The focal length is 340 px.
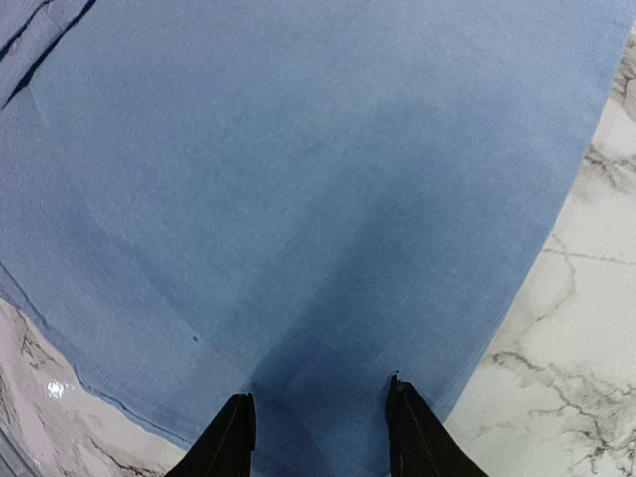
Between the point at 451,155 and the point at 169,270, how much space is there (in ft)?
0.327

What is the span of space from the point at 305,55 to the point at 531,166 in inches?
3.35

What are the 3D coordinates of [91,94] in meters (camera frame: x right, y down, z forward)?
(-0.098, -0.063, 0.123)

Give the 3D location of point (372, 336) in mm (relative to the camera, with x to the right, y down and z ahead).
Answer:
(19, 30, 98)

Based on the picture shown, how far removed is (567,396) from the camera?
8.6 cm

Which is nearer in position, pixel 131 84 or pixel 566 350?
pixel 566 350

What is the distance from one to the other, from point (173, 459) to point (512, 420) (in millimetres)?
125

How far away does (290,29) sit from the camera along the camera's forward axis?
4.33 inches

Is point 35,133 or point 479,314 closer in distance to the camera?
point 479,314

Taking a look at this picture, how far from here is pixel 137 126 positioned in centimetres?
11.7

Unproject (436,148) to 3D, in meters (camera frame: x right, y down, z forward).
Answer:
(0.039, -0.027, 0.099)

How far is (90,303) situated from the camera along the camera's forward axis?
11.5 centimetres

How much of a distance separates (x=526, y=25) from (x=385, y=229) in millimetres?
100

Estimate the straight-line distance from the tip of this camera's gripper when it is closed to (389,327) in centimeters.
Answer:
3.4

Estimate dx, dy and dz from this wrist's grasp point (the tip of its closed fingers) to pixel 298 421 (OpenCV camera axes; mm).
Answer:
(-5, 8, 6)

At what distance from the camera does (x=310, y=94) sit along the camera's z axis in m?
0.107

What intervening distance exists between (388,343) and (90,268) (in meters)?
0.113

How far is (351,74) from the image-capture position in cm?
10.5

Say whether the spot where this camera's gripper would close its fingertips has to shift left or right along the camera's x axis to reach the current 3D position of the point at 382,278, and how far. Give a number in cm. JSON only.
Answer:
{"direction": "right", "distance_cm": 2.0}

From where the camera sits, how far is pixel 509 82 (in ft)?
0.317

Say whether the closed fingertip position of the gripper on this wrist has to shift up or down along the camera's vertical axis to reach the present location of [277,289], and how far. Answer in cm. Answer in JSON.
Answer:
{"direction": "up", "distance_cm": 3.5}

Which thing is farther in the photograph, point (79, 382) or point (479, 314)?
point (79, 382)

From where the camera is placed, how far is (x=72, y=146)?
0.123m

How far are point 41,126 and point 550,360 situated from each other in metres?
0.239

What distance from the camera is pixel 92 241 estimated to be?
11.7 centimetres
